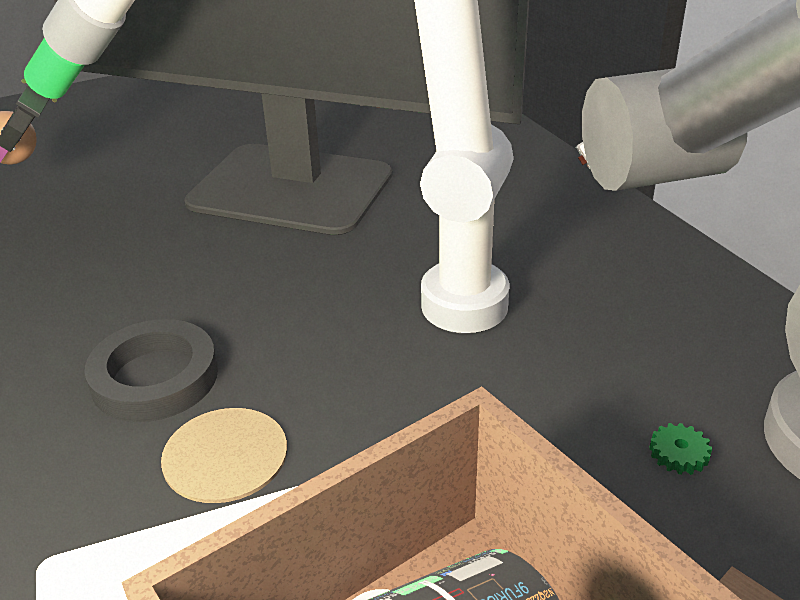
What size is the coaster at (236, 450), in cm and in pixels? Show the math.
Physical size ≈ 10.0 cm
Opposite edges: (164, 475), (284, 435)
Size in the image = sqrt((284 - 164)^2 + (475 - 435)^2) = 126 px
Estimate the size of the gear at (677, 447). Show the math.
Physical size ≈ 4.5 cm
Opposite edges: (651, 441), (709, 456)
Size in the image = sqrt((709 - 651)^2 + (456 - 441)^2) = 60 px
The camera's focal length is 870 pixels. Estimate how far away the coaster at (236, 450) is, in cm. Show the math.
Depth = focal length * physical size / size in the image = 870 * 10.0 / 126 = 69.0 cm
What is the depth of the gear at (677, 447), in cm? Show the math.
Depth = focal length * physical size / size in the image = 870 * 4.5 / 60 = 65.2 cm
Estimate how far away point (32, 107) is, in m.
0.864
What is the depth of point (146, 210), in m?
1.041
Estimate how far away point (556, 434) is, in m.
0.729
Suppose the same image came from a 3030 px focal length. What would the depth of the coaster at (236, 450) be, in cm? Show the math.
Depth = focal length * physical size / size in the image = 3030 * 10.0 / 126 = 240.5 cm
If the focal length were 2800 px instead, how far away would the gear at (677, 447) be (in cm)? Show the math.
Depth = focal length * physical size / size in the image = 2800 * 4.5 / 60 = 210.0 cm
